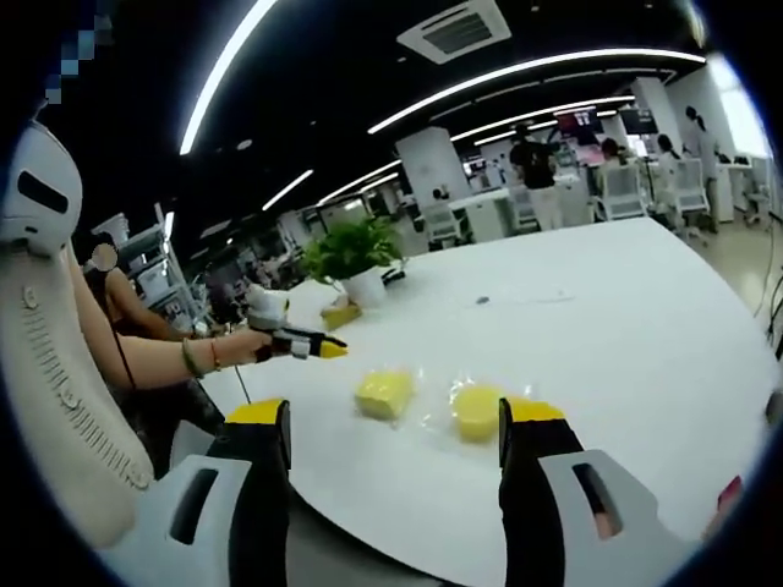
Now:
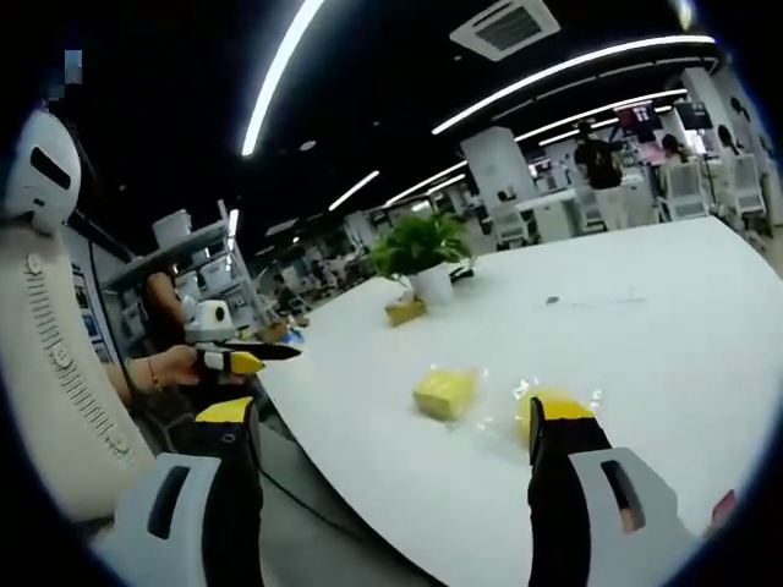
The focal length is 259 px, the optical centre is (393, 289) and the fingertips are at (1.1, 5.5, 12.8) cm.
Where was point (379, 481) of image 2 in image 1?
[334, 482]
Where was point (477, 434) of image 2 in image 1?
[418, 432]
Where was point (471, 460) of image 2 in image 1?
[417, 457]
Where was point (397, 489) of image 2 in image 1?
[351, 488]
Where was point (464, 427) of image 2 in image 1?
[405, 425]
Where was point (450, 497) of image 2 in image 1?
[402, 491]
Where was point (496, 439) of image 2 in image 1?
[436, 435]
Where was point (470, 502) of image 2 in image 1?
[422, 494]
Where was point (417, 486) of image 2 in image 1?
[370, 483]
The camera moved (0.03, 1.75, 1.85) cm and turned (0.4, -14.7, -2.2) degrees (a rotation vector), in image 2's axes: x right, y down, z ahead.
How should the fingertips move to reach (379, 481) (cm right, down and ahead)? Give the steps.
Same point in image 1: (334, 482)
Lens distortion: too large to triangulate
Depth: about 28.2 cm
Right of the camera: about -1.9 cm
Down from the camera: about 26.3 cm
From the fingertips = (right, down, depth) - fingertips = (-1.9, 26.3, 28.2) - (1.1, 5.5, 12.8) = (-3.0, 20.8, 15.4) cm
Between the fingers? no
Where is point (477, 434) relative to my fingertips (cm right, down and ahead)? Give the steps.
Same point in image 1: (418, 432)
Lens distortion: too large to triangulate
Depth: about 30.2 cm
Right of the camera: about 11.6 cm
Down from the camera: about 20.1 cm
From the fingertips = (right, down, depth) - fingertips = (11.6, 20.1, 30.2) - (1.1, 5.5, 12.8) = (10.5, 14.6, 17.4) cm
Between the fingers? no
